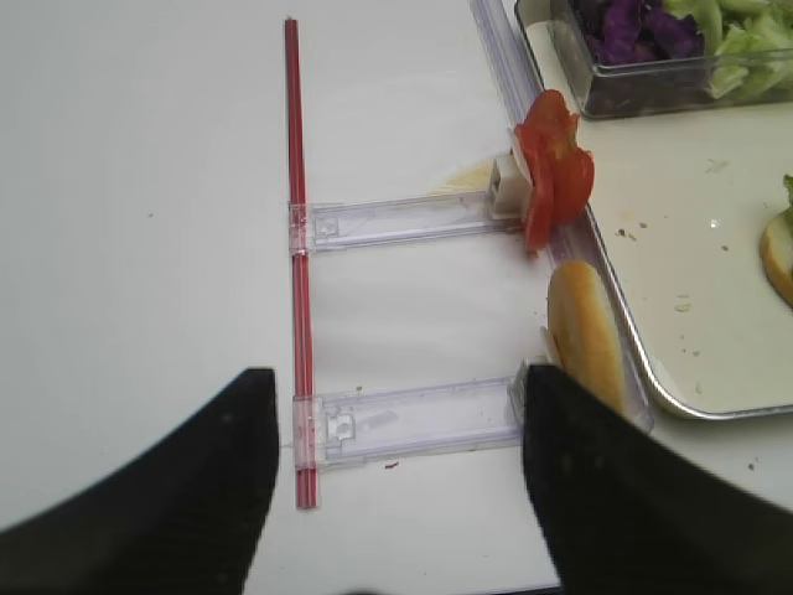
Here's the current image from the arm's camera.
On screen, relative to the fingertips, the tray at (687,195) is higher.
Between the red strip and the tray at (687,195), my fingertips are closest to the red strip.
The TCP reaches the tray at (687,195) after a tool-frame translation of 19.5 cm right, 3.3 cm down and 29.4 cm forward.
